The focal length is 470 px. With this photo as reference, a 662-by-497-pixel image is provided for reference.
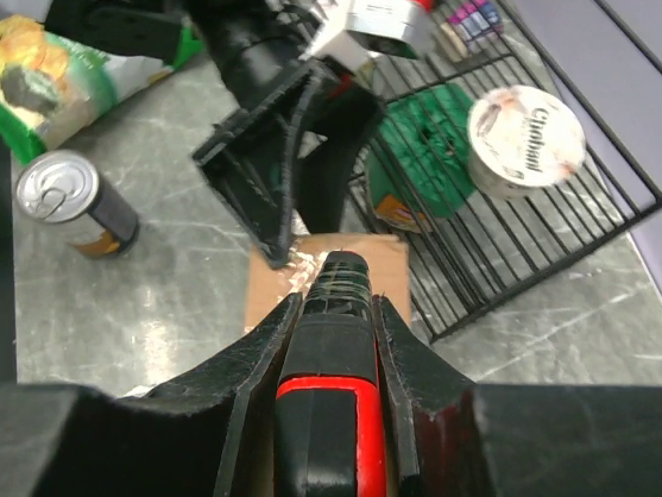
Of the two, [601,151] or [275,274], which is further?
[601,151]

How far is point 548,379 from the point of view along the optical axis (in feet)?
1.619

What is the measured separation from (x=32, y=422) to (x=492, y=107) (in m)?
0.399

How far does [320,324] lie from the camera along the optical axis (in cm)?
11.2

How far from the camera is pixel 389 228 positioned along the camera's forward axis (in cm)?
54.8

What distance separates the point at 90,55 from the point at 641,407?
0.606 metres

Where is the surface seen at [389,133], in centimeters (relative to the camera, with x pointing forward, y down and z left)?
(44.8, -11.0, -5.6)

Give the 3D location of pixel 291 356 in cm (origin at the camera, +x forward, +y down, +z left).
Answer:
(10.0, 2.3, 0.8)

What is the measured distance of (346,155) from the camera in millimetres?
350

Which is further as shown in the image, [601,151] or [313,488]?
[601,151]

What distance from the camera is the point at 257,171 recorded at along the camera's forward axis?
28.8 cm

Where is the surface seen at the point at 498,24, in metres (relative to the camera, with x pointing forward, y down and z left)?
(0.600, -0.295, -0.220)

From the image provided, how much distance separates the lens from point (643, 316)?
521 millimetres

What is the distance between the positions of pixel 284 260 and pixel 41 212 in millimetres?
275

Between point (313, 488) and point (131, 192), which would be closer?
point (313, 488)

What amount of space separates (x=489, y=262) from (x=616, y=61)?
288 mm

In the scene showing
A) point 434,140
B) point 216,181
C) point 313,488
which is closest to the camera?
point 313,488

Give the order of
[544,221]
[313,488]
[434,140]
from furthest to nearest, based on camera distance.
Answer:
[544,221], [434,140], [313,488]

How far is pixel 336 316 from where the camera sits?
115 millimetres

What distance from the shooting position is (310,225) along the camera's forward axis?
36.4cm

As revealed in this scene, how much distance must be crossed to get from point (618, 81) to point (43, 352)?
0.715 metres

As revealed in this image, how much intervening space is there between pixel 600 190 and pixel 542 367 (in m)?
0.247

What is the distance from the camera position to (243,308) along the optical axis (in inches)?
20.17
